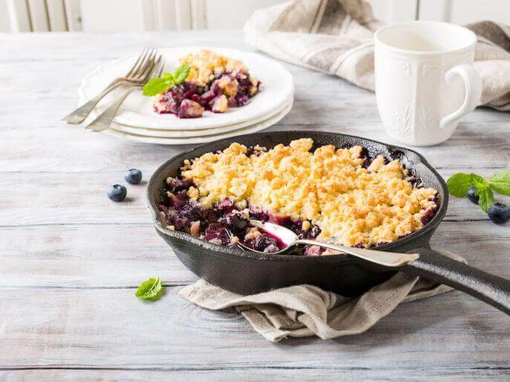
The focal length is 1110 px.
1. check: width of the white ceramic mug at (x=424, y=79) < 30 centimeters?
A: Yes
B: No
A
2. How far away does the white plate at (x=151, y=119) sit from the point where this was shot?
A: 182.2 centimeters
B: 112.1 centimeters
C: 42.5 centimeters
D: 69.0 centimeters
B
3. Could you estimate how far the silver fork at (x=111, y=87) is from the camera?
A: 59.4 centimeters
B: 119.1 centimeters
B
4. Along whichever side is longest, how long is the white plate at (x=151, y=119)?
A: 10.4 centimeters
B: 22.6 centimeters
B
